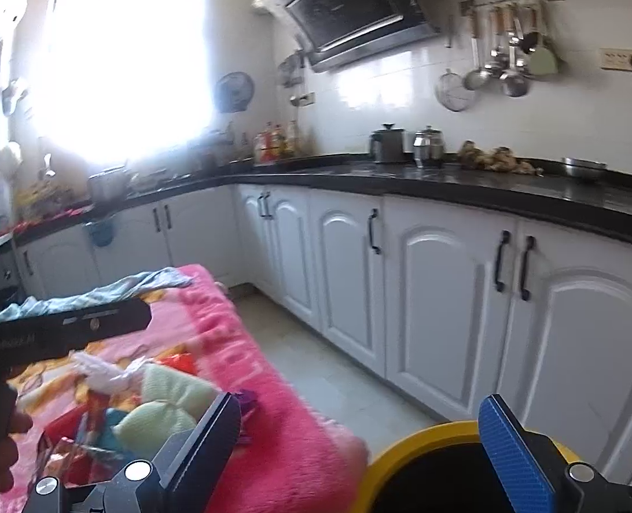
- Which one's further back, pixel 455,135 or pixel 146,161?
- Pixel 146,161.
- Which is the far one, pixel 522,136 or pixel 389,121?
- Pixel 389,121.
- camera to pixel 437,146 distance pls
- 113 cm.
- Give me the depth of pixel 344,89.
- 183 cm.
